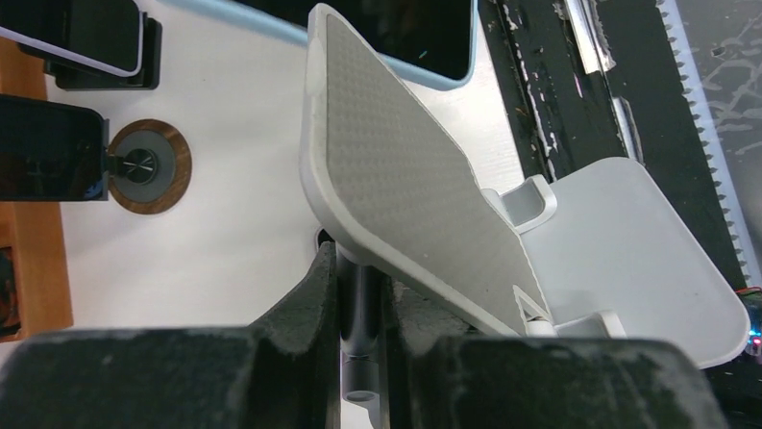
Give the horizontal direction the wood-based round stand located at 150,181 has to move in to be centred in the image.
Answer: right
Considering only straight-line distance, is the light-blue phone more than 1.9 inches from the gripper's fingertips?
Answer: yes
From the camera's viewpoint, does the wood-based round stand located at 150,181 sit closer or farther than the light-blue phone?
Answer: farther
In the displayed image, does the wood-based round stand located at 150,181 lie down or up relative to the light-blue phone?
Answer: down
